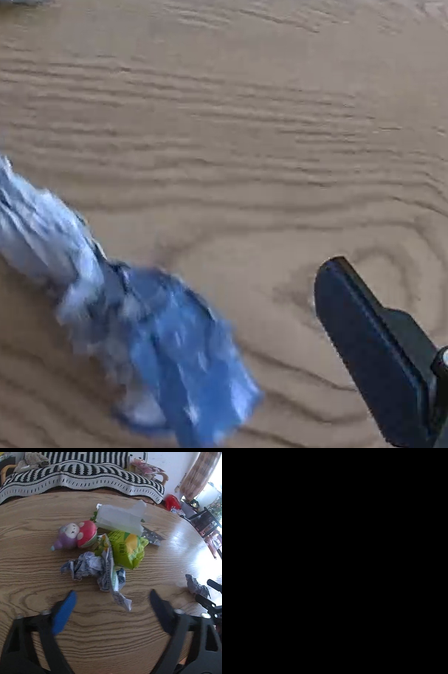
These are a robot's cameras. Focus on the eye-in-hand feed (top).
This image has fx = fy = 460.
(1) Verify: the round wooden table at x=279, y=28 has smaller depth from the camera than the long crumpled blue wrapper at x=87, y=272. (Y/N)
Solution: N
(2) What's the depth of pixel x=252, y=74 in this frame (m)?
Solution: Around 0.191 metres.
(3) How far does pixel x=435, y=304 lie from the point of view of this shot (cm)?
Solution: It's 15.5 centimetres away.
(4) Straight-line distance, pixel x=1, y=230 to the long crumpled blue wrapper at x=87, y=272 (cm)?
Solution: It comes to 2.7 centimetres.
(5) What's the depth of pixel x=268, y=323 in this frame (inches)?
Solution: Approximately 5.7 inches.
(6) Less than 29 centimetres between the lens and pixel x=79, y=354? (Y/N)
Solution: Y
